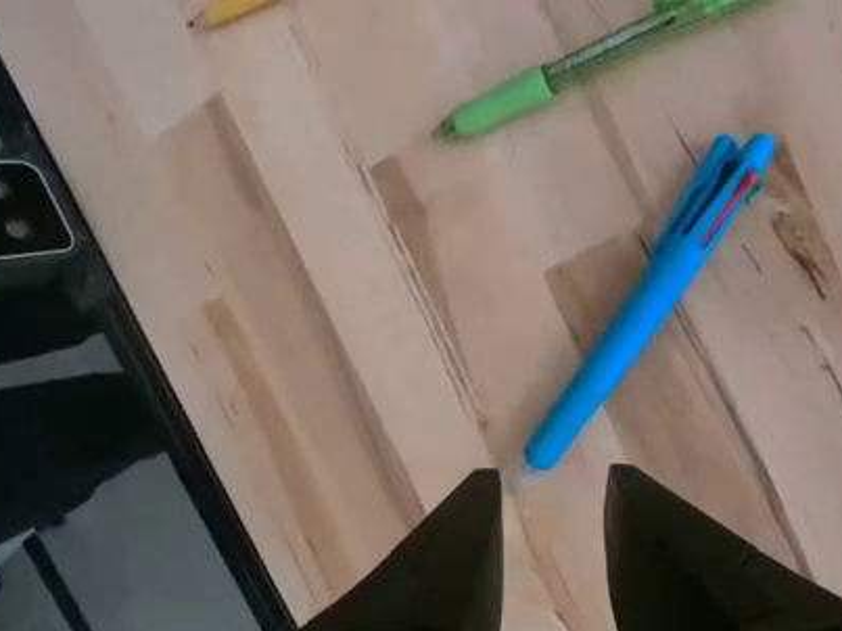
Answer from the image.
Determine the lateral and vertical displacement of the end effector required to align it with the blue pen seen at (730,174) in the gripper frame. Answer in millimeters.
The alignment correction needed for the blue pen seen at (730,174) in the gripper frame is 64 mm right and 41 mm up.

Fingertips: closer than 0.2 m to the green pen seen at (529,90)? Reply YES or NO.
YES

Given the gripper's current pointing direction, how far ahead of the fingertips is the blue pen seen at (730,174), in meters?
About 0.120 m, forward only.

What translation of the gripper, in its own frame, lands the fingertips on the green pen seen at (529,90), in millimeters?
Move the gripper 4 mm right, 66 mm up and 144 mm forward.

